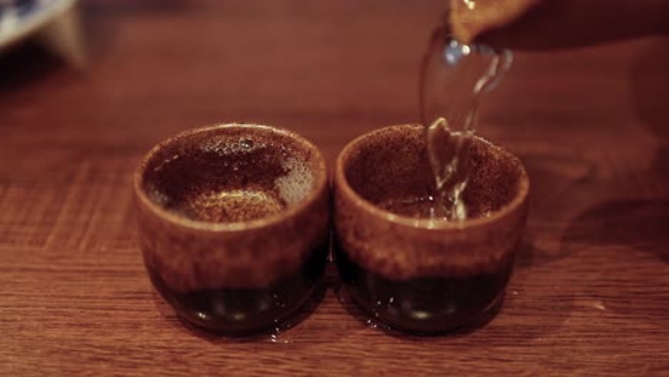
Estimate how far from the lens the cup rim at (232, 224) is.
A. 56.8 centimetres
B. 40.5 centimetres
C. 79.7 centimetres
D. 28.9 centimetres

D. 28.9 centimetres

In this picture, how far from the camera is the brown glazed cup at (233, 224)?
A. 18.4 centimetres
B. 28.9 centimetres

B. 28.9 centimetres

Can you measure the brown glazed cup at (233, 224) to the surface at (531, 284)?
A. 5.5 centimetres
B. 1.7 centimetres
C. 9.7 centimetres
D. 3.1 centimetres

C. 9.7 centimetres

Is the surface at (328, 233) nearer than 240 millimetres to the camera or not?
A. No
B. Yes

A. No

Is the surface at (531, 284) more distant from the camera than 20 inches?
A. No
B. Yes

A. No

